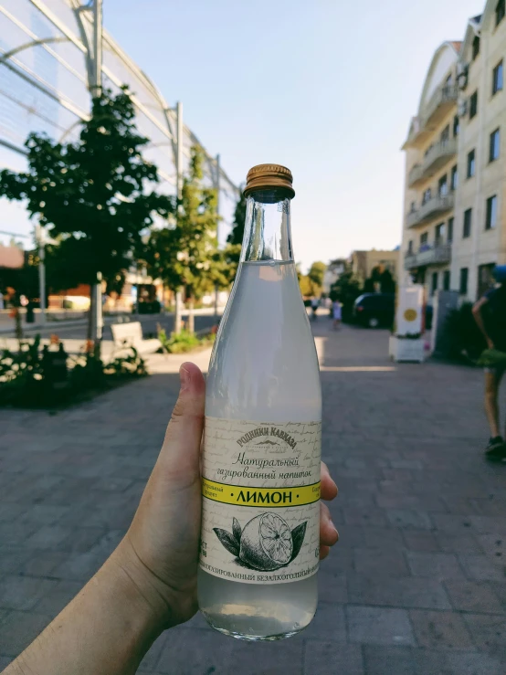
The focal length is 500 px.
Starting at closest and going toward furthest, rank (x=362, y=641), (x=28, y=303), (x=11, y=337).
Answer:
(x=362, y=641) → (x=11, y=337) → (x=28, y=303)

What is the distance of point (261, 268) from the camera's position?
1734 millimetres

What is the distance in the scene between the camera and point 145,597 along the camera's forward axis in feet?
5.30

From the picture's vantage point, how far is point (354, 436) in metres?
6.51

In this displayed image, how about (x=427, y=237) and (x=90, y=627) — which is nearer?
(x=90, y=627)

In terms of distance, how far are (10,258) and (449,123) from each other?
31.4 metres

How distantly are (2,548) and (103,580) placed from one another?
253 cm

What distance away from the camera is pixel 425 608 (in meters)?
2.90

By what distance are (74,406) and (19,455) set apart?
2.40 metres

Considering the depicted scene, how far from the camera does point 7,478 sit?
16.3ft

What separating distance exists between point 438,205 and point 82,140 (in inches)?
930

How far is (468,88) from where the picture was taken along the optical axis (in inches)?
960

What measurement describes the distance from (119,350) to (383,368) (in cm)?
651

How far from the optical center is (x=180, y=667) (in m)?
2.47

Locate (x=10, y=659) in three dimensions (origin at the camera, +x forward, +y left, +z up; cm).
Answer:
(250, 121, -161)

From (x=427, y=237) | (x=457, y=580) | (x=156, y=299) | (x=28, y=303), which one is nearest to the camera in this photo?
(x=457, y=580)

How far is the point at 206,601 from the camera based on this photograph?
1.57 meters

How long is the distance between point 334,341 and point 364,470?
1523 centimetres

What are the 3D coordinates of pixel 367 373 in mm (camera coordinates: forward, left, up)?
(11914, -2734, -850)

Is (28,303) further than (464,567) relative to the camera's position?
Yes

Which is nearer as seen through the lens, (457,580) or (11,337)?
(457,580)

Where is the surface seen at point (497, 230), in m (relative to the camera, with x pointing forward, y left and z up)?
(20.23, -9.90, 4.33)

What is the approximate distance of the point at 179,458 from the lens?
5.36ft
